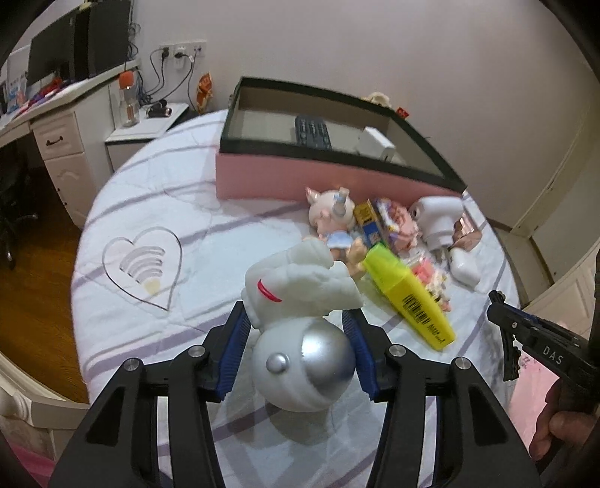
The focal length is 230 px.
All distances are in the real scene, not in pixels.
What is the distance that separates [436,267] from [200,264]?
21.9 cm

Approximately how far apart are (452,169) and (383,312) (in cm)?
22.3

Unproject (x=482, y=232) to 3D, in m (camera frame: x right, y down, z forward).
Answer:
(0.300, -0.023, 0.278)

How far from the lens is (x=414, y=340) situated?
0.150 meters

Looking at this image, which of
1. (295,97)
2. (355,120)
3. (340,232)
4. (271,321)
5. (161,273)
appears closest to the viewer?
(271,321)

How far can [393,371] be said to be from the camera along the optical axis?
0.066 meters

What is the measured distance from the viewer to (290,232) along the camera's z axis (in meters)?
0.188

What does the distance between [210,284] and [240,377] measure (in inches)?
2.48

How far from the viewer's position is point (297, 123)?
287mm

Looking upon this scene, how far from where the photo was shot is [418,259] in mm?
169

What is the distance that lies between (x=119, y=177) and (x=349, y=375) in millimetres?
260

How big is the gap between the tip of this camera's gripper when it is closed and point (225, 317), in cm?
4.3

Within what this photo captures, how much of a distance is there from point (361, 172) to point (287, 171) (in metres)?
0.066

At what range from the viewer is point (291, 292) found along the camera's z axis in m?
0.094

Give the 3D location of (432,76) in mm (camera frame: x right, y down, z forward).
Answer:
(776, -961, 860)

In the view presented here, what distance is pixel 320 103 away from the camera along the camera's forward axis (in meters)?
0.339

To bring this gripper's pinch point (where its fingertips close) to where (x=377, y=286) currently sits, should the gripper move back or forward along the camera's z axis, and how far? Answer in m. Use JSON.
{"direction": "forward", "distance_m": 0.044}

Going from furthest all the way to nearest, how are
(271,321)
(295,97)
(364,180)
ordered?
(295,97), (364,180), (271,321)

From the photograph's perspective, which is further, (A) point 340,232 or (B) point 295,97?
(B) point 295,97

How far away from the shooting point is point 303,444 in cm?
9.5

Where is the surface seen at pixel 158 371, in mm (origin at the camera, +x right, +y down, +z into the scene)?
(-49, 45, 64)

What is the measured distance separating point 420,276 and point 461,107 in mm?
1561

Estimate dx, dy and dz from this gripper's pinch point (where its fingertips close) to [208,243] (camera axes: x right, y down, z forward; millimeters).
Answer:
(-63, -37, 32)

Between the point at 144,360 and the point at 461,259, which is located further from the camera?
the point at 461,259

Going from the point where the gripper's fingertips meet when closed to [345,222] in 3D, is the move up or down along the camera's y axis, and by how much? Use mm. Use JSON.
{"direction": "up", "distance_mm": 54}

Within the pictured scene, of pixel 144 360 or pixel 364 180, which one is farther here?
pixel 364 180

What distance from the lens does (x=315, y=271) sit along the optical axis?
95 millimetres
